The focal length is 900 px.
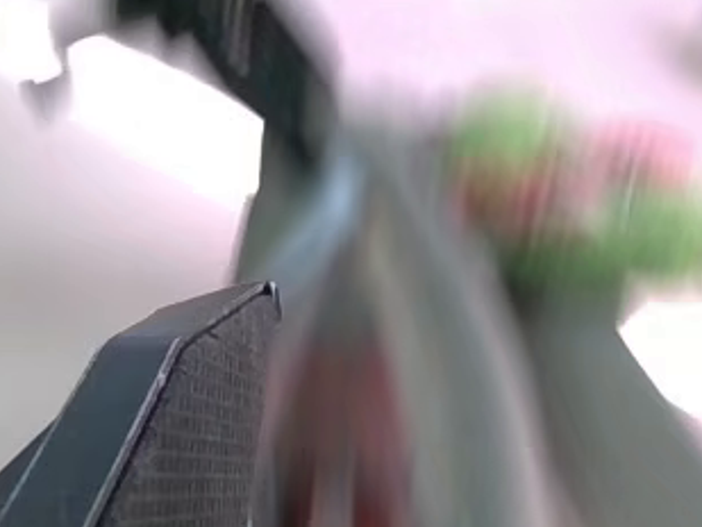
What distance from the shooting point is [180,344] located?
7.7cm

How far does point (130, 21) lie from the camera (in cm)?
25.9

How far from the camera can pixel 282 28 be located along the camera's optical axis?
26.0cm

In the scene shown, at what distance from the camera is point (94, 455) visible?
6.7cm

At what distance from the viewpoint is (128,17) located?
258mm

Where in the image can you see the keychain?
(585, 210)

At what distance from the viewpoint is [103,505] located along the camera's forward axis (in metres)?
0.063

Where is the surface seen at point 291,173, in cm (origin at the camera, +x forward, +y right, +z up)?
(26.1, -1.6, 2.6)

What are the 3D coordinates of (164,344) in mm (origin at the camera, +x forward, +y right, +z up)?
(77, -15, -7)

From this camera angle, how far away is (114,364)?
77 mm

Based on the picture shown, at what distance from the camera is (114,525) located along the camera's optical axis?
2.49 inches
